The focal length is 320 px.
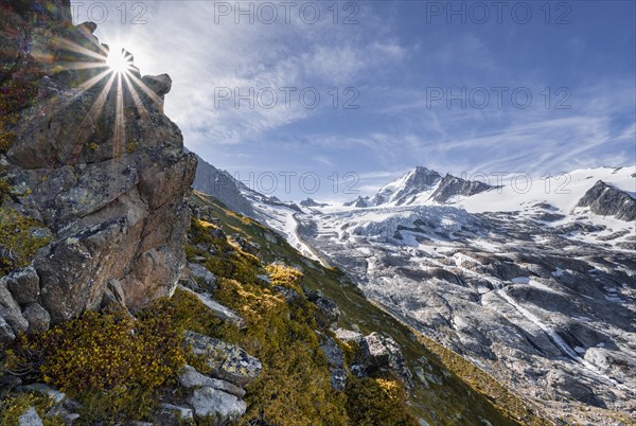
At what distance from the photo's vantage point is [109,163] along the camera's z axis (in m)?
13.7

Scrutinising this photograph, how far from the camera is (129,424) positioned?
8438 mm

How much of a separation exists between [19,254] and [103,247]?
10.8 ft

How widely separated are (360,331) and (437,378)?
9.26 meters

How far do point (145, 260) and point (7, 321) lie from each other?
4.99 m

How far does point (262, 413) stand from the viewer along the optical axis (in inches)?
449

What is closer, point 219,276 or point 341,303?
point 219,276

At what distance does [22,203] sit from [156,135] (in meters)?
5.70

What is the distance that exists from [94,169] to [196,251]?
7545mm

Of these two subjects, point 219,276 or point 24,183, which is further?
point 219,276

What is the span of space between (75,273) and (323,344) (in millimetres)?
11776

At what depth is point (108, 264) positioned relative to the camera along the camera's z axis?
34.4ft

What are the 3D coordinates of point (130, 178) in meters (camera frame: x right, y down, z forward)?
(-7.88, -1.45, 13.37)

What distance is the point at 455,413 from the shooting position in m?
25.9

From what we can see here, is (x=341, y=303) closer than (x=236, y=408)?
No

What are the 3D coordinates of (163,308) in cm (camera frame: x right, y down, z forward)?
(-602, 375, 1240)

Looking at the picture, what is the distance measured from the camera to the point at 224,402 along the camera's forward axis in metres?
10.2

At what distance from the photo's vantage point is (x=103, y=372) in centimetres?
886

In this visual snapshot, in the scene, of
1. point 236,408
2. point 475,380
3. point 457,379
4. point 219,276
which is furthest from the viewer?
point 475,380

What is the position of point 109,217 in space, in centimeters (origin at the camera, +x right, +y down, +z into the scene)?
(-825, 19, 1258)

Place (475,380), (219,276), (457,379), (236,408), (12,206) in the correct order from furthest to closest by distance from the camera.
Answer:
(475,380) → (457,379) → (219,276) → (12,206) → (236,408)

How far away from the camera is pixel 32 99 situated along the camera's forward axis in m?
14.5

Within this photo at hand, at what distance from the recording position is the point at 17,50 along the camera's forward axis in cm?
1644
